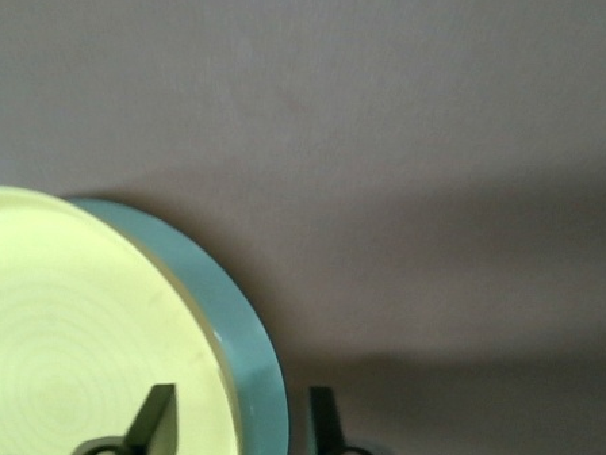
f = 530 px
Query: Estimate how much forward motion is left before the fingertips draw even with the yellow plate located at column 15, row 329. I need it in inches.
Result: About 3.1 in.
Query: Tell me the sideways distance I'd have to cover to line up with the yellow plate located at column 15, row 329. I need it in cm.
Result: Left 11.0 cm.
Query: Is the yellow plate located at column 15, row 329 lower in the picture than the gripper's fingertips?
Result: No.
